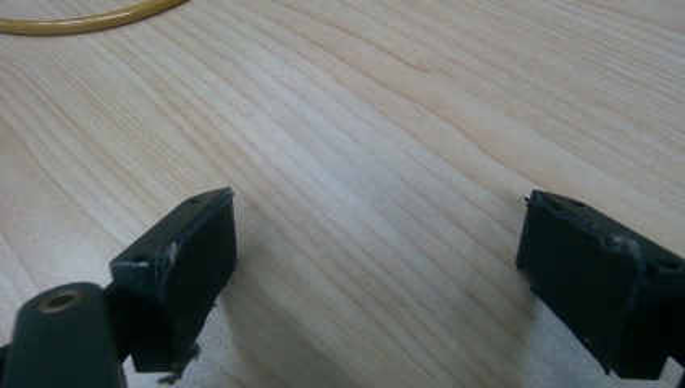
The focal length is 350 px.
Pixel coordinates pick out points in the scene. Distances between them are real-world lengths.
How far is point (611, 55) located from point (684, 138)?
53 millimetres

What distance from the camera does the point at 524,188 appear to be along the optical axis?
140 mm

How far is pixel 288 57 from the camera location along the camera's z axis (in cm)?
17.4

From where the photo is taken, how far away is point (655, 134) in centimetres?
15.2

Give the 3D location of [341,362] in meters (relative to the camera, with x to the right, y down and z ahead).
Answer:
(0.000, 0.053, 0.110)

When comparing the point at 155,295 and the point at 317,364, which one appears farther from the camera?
the point at 317,364

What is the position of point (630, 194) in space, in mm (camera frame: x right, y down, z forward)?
(115, 0, 139)

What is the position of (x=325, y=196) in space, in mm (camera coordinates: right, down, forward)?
(-6, 1, 138)

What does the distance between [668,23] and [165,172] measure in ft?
0.86

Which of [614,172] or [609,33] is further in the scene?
[609,33]

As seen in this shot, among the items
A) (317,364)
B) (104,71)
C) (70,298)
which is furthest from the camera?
(104,71)

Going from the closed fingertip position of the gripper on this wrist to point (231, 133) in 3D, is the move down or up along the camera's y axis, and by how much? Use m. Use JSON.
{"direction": "up", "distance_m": 0.033}

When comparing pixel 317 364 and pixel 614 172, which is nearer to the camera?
pixel 317 364

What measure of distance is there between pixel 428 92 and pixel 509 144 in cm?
4.3

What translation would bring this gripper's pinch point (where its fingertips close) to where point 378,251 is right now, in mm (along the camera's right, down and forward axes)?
(5, 14, 15)

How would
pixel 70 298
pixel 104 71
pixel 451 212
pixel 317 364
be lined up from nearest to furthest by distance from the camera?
pixel 70 298
pixel 317 364
pixel 451 212
pixel 104 71

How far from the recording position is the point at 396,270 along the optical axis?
0.12 m

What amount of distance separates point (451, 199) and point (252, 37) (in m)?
0.13

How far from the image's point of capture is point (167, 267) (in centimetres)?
6.6

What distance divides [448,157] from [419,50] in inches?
2.53

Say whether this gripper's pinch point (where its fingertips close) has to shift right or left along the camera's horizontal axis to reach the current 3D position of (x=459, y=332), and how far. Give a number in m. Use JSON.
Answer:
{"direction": "right", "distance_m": 0.030}

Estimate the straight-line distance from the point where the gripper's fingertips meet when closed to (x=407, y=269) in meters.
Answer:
0.03

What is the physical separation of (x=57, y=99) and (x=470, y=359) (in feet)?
0.67

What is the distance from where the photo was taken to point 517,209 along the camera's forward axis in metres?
0.14

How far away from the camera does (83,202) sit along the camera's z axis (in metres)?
0.14

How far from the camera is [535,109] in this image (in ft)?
0.52

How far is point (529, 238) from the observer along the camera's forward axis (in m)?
0.09
